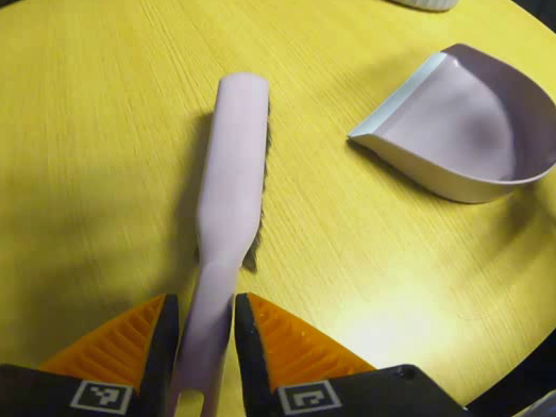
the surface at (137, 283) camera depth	0.207 meters
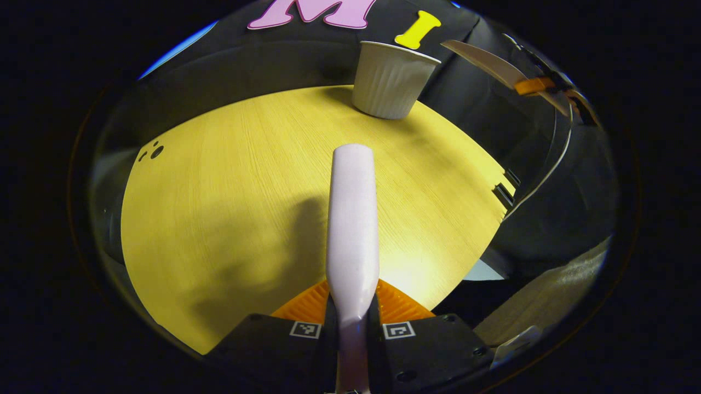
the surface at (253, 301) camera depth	0.164 meters
